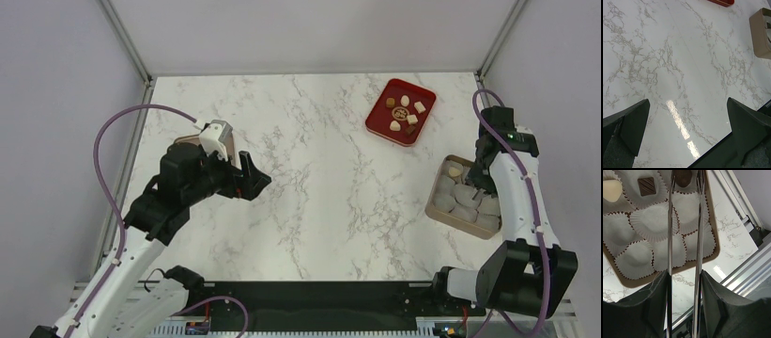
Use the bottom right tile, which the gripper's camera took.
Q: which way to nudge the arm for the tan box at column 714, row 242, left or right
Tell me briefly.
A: Pretty sure it's right.
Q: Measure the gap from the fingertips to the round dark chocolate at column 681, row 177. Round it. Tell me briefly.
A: 0.16 meters, roughly.
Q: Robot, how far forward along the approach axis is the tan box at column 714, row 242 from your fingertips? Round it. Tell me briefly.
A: It's 0.11 meters.
